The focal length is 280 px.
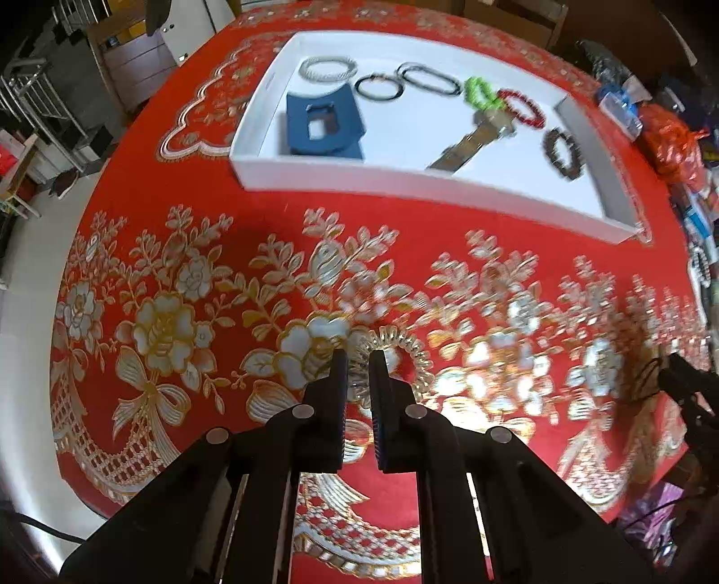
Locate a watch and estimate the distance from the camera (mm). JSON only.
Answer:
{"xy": [477, 139], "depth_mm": 186}

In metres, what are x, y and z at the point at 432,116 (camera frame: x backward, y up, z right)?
(-0.193, 0.150, 0.065)

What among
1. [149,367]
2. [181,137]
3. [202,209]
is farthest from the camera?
[181,137]

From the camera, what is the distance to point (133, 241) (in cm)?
15.3

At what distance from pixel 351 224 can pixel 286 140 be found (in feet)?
0.29

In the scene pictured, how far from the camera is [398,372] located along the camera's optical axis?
14.1 cm

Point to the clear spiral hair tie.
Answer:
(396, 360)

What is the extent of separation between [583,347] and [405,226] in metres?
0.16

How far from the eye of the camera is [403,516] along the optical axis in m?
0.12

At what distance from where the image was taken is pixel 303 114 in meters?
0.15

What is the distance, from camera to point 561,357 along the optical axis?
0.481 ft

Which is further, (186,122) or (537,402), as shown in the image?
(186,122)

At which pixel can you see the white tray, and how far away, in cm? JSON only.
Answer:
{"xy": [405, 180], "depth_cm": 15.0}

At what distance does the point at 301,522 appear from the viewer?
4.48 inches

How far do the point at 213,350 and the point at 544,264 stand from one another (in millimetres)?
222

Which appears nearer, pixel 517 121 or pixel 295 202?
pixel 295 202

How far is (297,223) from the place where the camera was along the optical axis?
161 millimetres

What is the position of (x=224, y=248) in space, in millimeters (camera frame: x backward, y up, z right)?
(-155, 28, -81)

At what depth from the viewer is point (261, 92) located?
159mm

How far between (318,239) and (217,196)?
0.08 m
